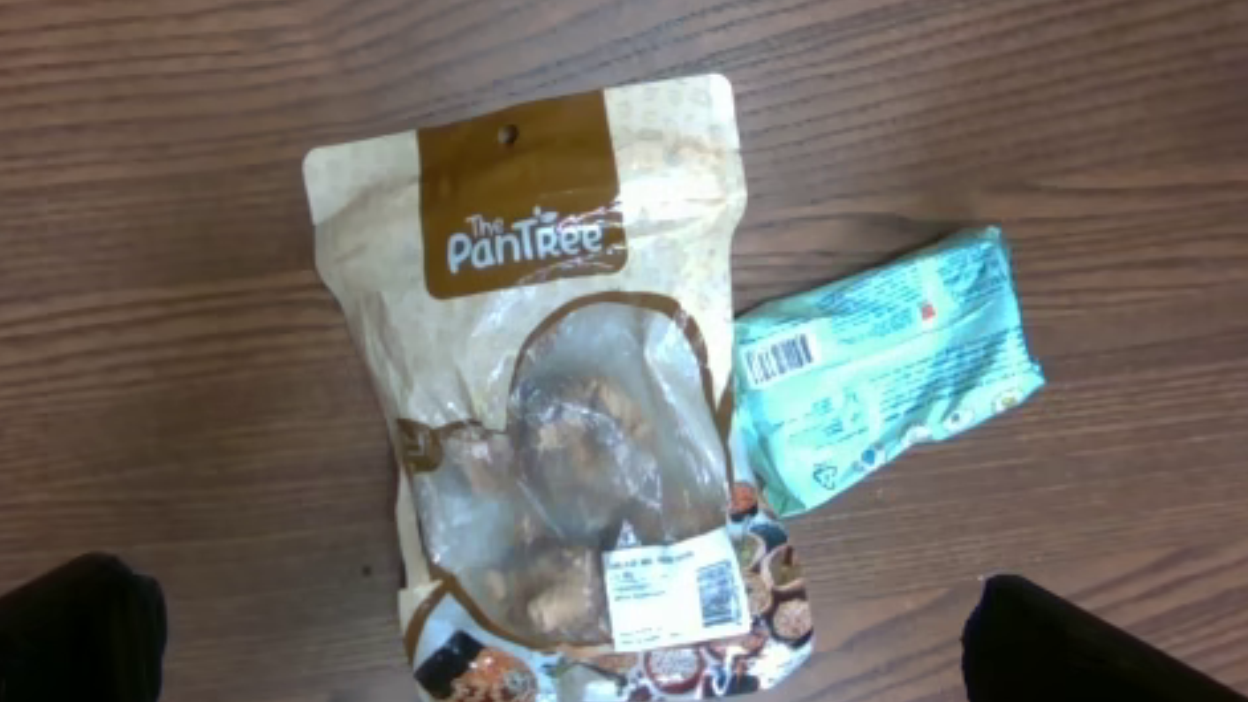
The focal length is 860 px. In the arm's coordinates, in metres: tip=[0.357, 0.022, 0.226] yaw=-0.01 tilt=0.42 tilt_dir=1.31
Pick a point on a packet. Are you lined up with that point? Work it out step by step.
Packet: pixel (523, 226)
Where the gripper would land: (491, 373)
Error right in the image ~ 0.010 m
Error up in the image ~ 0.050 m
Image right, in the arm's axes = (cos(yaw), sin(yaw)) = (cos(-0.01), sin(-0.01)) = (1.000, -0.010)
Image up, in the arm's axes = (-sin(yaw), cos(yaw)) = (0.010, 1.000)
Move = error right * image right + error up * image up = 0.010 * (1.000, -0.010) + 0.050 * (0.010, 1.000) = (0.011, 0.050) m
Target = tip + move = (0.357, 0.022) + (0.011, 0.050) = (0.368, 0.072) m
Length of the move = sqrt(0.011**2 + 0.050**2) = 0.051 m
Lined up (within 0.02 m)? 0.051 >= 0.02, so no
